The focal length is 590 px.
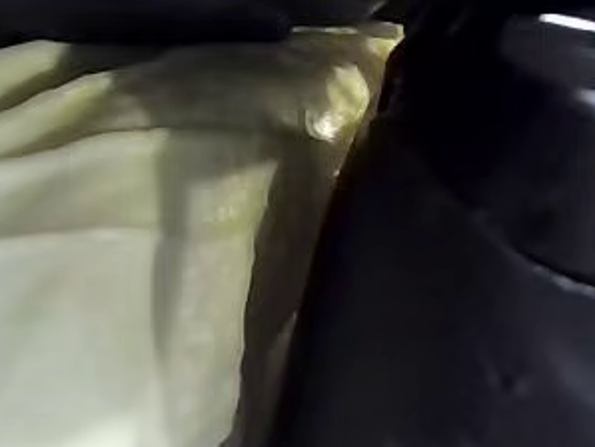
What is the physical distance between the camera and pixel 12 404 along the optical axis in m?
0.059

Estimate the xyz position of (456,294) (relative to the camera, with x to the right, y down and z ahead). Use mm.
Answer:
(12, 6, 50)

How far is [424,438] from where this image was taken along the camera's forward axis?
0.050m

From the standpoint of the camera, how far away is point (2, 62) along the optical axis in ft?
0.245

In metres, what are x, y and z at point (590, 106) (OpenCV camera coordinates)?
(0.021, -0.008, 0.047)

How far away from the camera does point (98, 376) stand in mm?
61

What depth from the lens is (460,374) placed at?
0.163 ft

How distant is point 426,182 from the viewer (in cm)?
5.2

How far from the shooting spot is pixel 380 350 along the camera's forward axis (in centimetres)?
5.2

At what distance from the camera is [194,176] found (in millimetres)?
71

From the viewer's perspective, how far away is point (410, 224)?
0.173ft

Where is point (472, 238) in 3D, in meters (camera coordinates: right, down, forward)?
(0.014, 0.001, 0.050)
